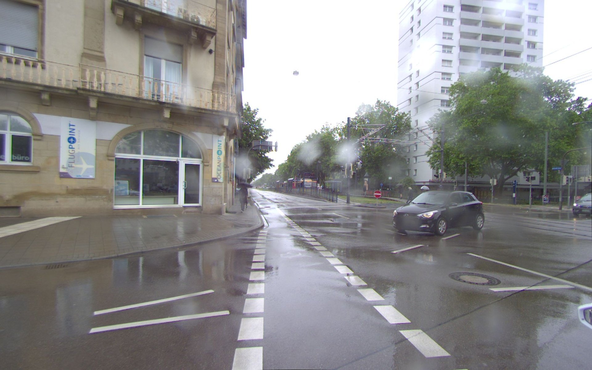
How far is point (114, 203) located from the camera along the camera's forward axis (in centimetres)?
1271

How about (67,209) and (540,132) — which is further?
(540,132)

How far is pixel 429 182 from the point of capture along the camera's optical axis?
62424mm

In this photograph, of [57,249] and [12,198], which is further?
[57,249]

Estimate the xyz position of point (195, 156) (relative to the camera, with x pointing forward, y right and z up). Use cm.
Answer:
(1445, -490, 139)

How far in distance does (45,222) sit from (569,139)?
58.0m

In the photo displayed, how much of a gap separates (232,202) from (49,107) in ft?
45.1

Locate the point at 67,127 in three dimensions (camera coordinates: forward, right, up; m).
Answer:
(11.54, -8.77, 2.20)

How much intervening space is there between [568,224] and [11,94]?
72.2ft

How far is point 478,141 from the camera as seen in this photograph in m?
45.0

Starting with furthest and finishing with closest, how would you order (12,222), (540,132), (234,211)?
(540,132) > (234,211) > (12,222)

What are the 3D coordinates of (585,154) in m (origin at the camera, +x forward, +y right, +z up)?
(59.35, 56.20, 6.15)

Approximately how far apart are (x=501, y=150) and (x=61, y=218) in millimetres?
52360

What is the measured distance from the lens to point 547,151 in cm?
4103

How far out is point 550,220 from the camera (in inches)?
550

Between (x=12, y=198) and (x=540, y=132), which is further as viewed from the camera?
(x=540, y=132)

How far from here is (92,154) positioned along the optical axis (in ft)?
39.4

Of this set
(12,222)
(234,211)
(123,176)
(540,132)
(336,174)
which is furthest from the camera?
(336,174)

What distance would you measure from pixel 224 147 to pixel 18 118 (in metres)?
8.92

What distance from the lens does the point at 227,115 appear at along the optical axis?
1422 centimetres

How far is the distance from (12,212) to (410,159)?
234ft

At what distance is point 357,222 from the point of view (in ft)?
79.5

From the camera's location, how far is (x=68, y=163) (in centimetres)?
1162
